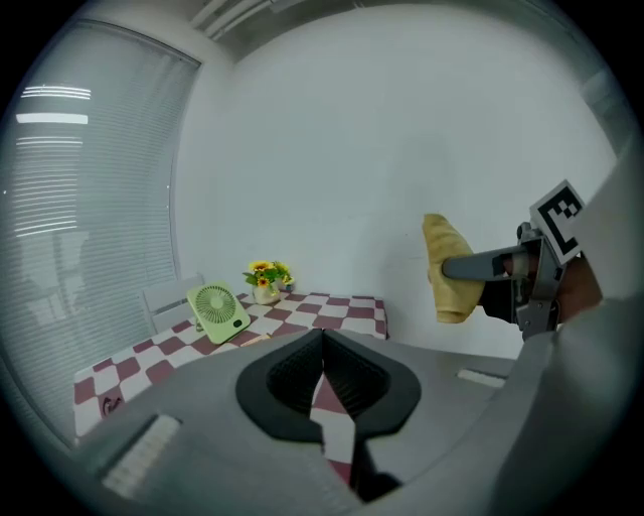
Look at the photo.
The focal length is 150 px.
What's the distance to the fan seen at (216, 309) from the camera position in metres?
0.340 m

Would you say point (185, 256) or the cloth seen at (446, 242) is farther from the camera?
point (185, 256)

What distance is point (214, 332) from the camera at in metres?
0.302 m

